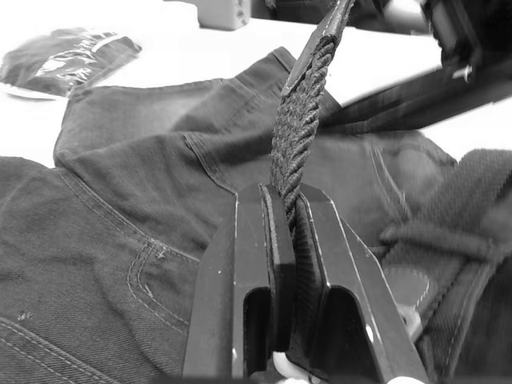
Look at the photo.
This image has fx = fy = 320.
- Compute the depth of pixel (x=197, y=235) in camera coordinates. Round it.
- Around 22 centimetres.
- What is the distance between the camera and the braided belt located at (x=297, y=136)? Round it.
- Around 8 centimetres.
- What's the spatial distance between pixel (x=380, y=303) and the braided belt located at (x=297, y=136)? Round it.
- Around 4 centimetres.
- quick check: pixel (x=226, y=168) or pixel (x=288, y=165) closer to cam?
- Pixel (x=288, y=165).
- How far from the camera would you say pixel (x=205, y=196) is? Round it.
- Around 25 centimetres.
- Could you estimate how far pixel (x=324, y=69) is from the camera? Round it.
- Around 8 centimetres.
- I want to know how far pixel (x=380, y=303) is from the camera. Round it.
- Around 6 centimetres.
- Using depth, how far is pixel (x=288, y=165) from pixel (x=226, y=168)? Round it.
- Around 20 centimetres.
